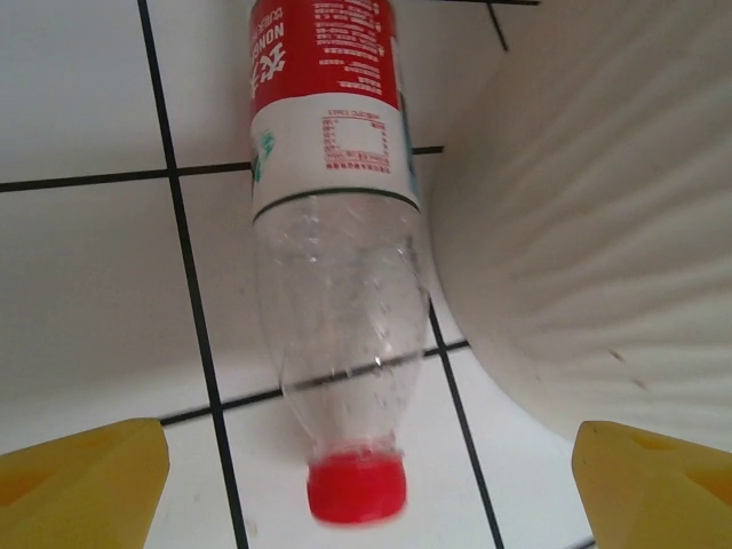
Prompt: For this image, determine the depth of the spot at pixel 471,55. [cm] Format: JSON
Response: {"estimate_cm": 26.1}

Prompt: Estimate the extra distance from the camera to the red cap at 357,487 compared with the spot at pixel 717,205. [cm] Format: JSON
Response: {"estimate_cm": 4.8}

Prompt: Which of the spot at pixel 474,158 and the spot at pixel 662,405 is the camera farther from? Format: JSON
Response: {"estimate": "spot at pixel 474,158"}

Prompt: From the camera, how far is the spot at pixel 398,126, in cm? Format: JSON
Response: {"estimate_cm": 16.1}

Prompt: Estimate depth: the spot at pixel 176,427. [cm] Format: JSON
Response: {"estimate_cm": 16.6}

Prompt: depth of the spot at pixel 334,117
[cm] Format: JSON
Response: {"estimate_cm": 14.9}

